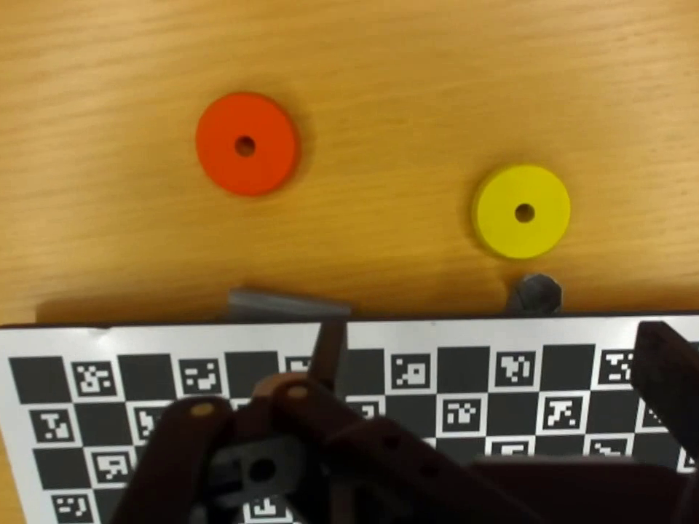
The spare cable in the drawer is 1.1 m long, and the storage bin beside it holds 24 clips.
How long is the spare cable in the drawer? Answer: 1.1 m
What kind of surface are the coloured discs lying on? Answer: A light wooden surface
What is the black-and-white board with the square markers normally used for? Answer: It is normally used for calibrating a camera.
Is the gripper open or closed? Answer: Open
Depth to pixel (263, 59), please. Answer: ~0.198 m
